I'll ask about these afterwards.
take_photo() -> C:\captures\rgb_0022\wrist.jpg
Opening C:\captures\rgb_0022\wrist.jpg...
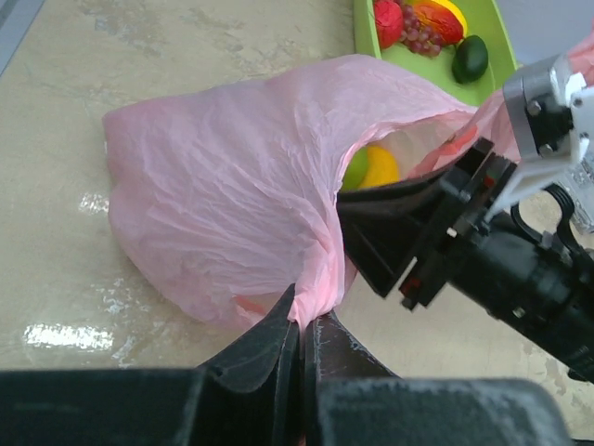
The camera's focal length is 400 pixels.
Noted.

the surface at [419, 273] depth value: 9 inches
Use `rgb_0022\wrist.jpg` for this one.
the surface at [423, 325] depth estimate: 18 inches
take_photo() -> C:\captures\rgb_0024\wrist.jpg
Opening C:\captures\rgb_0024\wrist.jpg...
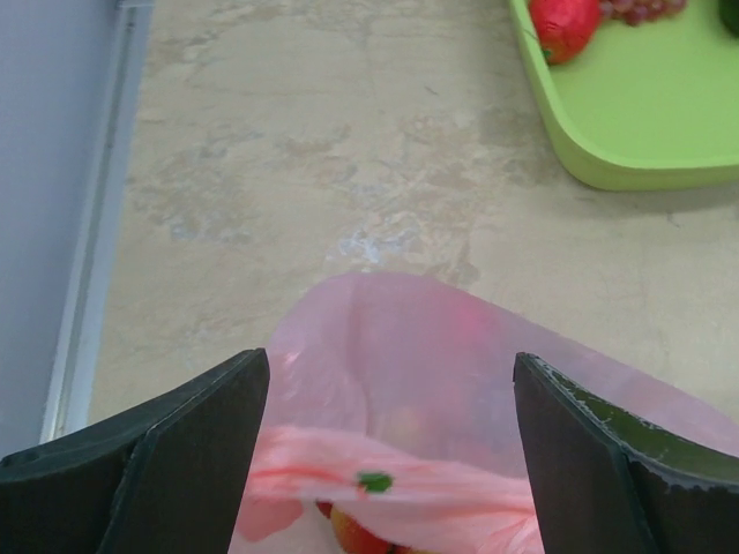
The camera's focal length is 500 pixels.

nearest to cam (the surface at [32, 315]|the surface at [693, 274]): the surface at [693, 274]
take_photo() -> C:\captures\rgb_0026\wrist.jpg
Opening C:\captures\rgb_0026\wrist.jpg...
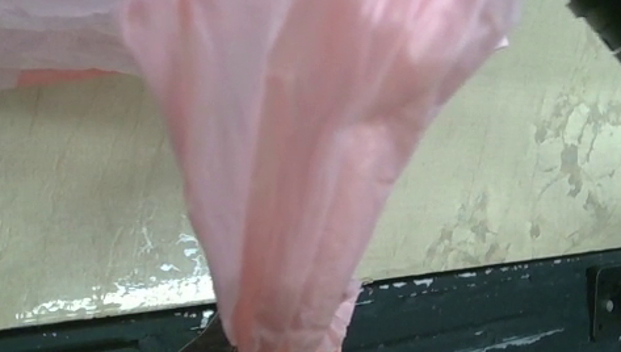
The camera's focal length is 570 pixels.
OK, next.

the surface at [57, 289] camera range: 11 inches
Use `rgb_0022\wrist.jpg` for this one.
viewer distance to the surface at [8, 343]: 13 inches
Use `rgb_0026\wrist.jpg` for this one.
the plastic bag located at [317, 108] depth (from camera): 3 inches
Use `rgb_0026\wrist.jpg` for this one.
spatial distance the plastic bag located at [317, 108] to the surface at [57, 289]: 10 inches
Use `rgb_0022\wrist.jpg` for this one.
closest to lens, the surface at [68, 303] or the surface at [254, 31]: the surface at [68, 303]
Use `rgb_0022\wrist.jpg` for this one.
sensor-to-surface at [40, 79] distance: 16 inches
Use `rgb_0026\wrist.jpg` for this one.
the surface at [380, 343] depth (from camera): 15 inches
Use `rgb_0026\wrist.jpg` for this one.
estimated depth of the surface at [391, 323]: 15 inches
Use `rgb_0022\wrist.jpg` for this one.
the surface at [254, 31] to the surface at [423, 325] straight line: 18 inches
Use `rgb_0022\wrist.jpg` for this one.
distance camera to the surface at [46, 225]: 14 inches
